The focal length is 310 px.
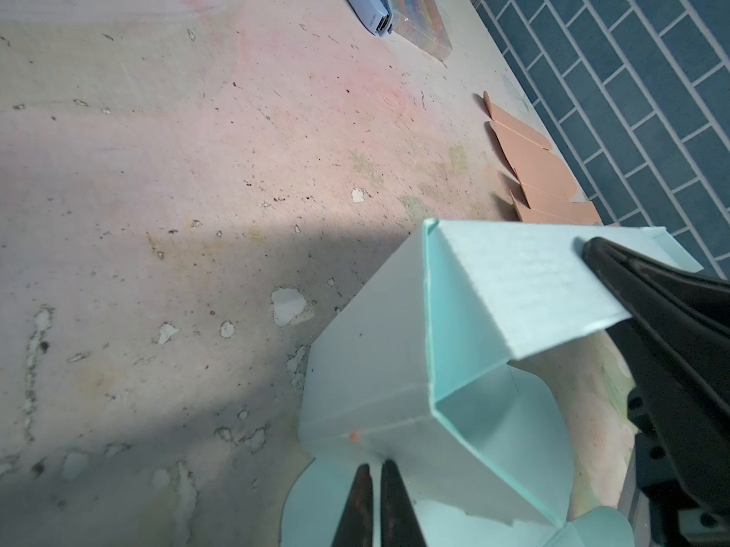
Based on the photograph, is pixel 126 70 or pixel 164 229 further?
pixel 126 70

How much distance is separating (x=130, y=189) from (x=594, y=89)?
75.6 centimetres

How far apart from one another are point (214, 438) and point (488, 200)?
32.5 cm

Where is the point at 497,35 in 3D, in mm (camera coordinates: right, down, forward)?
(291, -481, 700)

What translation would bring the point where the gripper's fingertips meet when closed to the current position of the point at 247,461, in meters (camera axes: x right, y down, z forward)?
(-0.052, 0.015, 0.036)

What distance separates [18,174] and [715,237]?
2.683ft

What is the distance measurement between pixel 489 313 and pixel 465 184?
0.941 ft

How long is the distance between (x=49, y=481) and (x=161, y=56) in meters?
0.203

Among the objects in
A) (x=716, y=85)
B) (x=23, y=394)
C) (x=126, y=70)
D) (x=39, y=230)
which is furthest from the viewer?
(x=716, y=85)

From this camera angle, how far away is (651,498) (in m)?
0.118

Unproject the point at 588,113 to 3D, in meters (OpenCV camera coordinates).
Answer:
(0.433, -0.287, 0.604)

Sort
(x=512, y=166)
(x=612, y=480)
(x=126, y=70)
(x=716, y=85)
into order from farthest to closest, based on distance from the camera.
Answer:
1. (x=716, y=85)
2. (x=512, y=166)
3. (x=612, y=480)
4. (x=126, y=70)

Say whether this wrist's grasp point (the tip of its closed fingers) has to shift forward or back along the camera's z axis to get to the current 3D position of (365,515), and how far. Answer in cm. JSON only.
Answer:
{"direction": "back", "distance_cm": 2.2}

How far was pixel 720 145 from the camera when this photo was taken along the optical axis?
0.485 meters

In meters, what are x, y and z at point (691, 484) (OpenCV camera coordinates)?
(0.101, 0.061, 0.086)

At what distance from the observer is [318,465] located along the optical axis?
0.137 meters

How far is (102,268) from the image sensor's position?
0.428ft

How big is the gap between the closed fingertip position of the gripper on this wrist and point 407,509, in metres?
0.023

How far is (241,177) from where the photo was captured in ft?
0.605

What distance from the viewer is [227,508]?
0.378ft

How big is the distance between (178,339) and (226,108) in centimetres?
13.9

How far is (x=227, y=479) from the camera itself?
0.391 ft

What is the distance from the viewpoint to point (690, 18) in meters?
0.493

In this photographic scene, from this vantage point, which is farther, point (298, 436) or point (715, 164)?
point (715, 164)

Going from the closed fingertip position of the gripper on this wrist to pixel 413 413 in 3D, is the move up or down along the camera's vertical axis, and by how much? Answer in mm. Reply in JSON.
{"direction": "up", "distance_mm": 25}

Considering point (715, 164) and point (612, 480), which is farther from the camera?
point (715, 164)

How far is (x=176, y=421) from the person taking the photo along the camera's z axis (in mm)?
119
